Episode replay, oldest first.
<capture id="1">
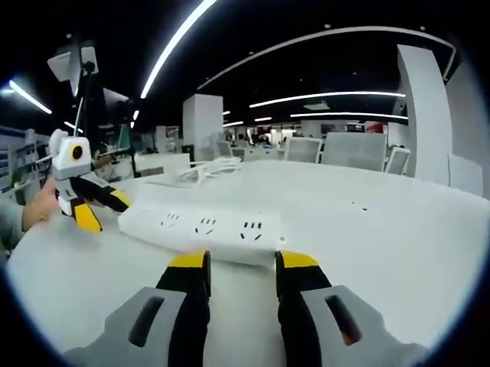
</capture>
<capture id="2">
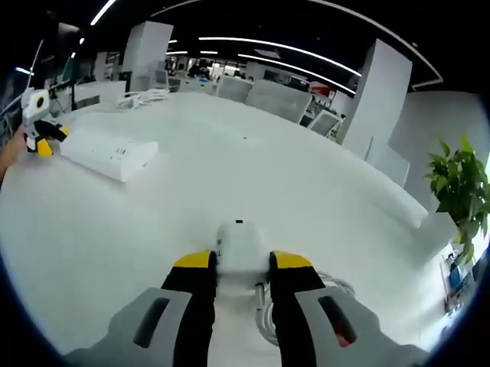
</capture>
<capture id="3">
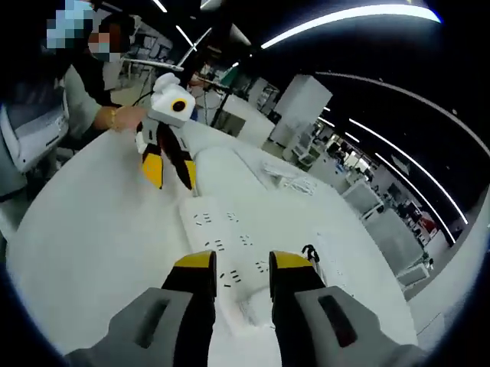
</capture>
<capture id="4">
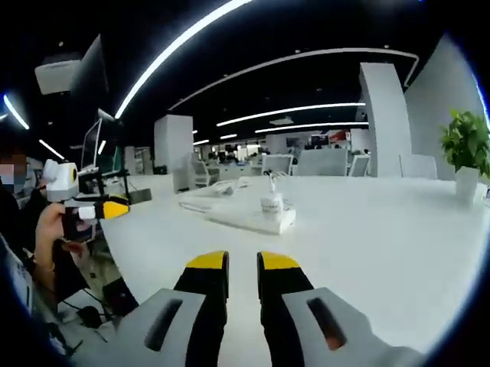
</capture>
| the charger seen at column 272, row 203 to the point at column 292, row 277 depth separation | 0.24 metres. |
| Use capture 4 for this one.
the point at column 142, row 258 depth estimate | 0.21 metres. |
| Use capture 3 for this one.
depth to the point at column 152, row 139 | 0.20 metres. |
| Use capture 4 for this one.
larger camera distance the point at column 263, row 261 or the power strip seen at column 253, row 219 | The power strip seen at column 253, row 219. |
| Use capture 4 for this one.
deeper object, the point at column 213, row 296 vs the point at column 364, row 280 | The point at column 364, row 280. |
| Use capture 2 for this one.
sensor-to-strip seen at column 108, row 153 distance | 0.16 metres. |
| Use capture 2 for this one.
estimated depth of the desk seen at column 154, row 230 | 0.14 metres. |
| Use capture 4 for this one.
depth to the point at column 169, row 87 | 3.09 metres. |
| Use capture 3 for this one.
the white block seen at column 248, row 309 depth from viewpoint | 0.14 metres. |
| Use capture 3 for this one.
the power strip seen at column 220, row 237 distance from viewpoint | 0.20 metres. |
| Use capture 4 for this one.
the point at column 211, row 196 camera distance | 0.68 metres. |
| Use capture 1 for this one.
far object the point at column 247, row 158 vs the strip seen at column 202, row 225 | The point at column 247, row 158. |
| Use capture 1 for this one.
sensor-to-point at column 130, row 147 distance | 1.39 metres. |
